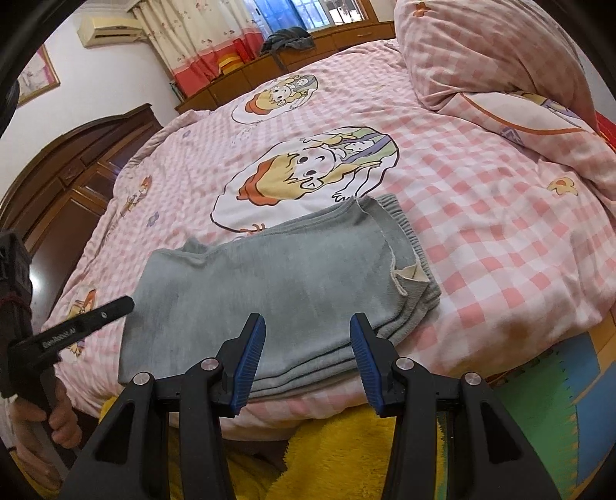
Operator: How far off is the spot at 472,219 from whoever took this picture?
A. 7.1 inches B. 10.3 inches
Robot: A
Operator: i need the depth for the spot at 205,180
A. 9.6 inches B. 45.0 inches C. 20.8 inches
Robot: C
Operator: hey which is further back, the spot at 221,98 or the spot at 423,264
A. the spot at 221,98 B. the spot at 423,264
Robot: A
